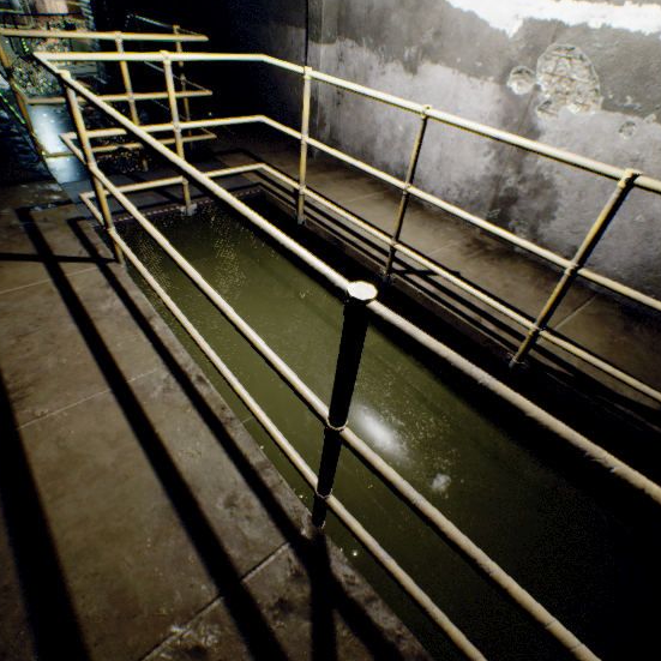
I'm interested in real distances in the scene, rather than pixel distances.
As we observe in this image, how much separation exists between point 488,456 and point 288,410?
67.0 inches

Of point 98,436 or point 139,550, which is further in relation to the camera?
point 98,436

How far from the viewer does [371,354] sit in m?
3.83

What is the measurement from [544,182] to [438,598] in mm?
3364

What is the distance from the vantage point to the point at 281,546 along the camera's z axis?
1602mm

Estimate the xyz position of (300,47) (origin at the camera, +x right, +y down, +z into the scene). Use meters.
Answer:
(-0.39, -3.64, 4.99)

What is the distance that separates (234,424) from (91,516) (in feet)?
2.35

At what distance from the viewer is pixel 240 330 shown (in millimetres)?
1506

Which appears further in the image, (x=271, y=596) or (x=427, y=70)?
(x=427, y=70)

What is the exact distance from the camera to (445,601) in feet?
7.78

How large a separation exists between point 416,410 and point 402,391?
24 centimetres

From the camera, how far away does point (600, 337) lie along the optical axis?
2.92 metres

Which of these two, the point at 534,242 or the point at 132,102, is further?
the point at 132,102

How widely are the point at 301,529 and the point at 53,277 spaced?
254 centimetres

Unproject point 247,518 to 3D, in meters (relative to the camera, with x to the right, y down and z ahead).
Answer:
(-0.36, 0.83, 1.67)

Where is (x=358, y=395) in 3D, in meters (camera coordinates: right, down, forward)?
(0.25, 0.60, 3.53)

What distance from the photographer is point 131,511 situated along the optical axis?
164cm

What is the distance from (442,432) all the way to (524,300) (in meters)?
1.30

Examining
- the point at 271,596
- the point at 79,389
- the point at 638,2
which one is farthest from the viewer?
the point at 638,2

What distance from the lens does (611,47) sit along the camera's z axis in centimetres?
274

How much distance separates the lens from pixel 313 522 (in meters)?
1.67

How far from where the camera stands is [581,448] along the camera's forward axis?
0.63 m

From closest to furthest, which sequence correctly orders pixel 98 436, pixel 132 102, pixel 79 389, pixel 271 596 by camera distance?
pixel 271 596 → pixel 98 436 → pixel 79 389 → pixel 132 102
